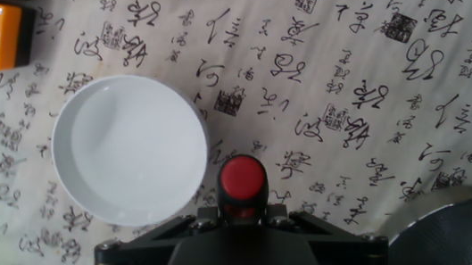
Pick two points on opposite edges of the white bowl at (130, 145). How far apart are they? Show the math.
Real size ≈ 17.8 cm
Edges: (129, 76), (129, 225)
Apparent size = 225 − 76 = 149 px
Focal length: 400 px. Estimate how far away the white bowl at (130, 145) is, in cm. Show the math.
Distance = focal length × real size / apparent size = 400 × 17.8 / 149 = 47.8 cm
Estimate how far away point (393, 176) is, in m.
0.528
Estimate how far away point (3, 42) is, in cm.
47.3
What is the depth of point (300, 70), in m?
0.513
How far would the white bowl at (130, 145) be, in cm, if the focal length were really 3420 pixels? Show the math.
Distance = focal length × real size / apparent size = 3420 × 17.8 / 149 = 408.6 cm
